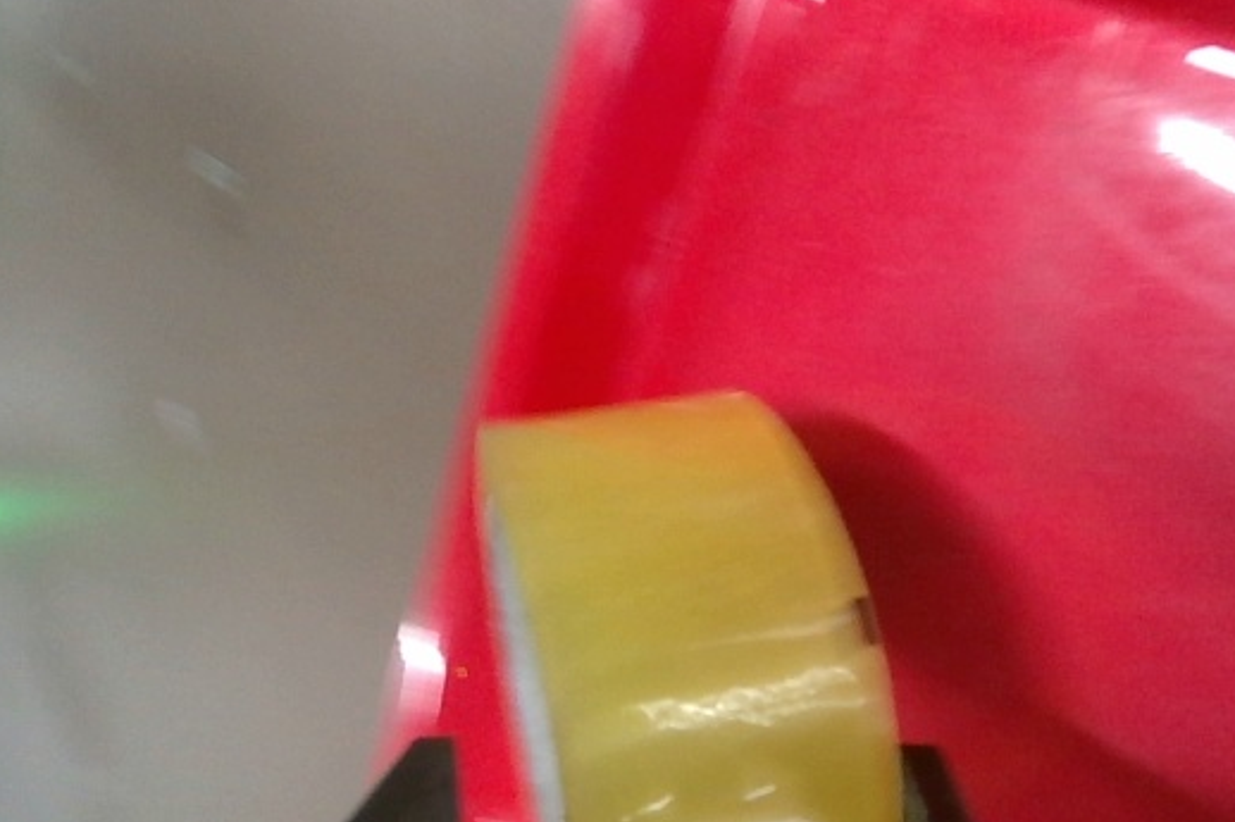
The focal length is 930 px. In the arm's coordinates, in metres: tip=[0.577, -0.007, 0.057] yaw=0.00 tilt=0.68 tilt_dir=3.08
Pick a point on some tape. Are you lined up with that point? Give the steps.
Tape: at (690, 704)
Spot straight below the gripper: (682, 780)
Offset right in the image ≈ 0.029 m
Offset up in the image ≈ 0.029 m
Image right, in the arm's axes = (cos(yaw), sin(yaw)) = (cos(0.00), sin(0.00)) = (1.000, 0.000)
Image up, in the arm's axes = (-sin(yaw), cos(yaw)) = (0.000, 1.000)
Move = offset right · image right + offset up · image up = 0.029 · (1.000, 0.000) + 0.029 · (0.000, 1.000) = (0.029, 0.029) m
New position = tip + move = (0.577, -0.007) + (0.029, 0.029) = (0.606, 0.022) m
Length of the move = √(0.029² + 0.029²) = 0.041 m
Lined up (within 0.02 m)? 0.041 ≥ 0.02, so no
